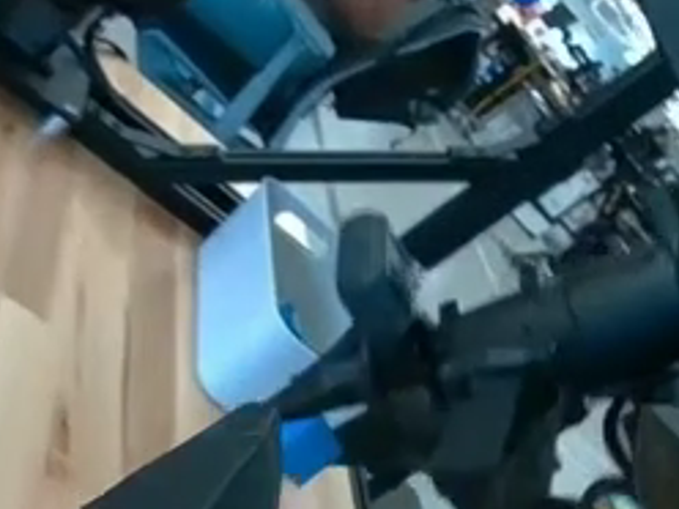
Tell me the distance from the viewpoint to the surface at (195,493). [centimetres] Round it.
8
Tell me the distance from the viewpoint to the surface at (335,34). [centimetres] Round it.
222
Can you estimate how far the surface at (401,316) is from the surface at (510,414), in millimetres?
65
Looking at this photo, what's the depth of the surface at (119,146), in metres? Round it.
0.70
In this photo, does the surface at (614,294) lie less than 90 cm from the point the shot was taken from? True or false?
true
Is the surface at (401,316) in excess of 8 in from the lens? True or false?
true
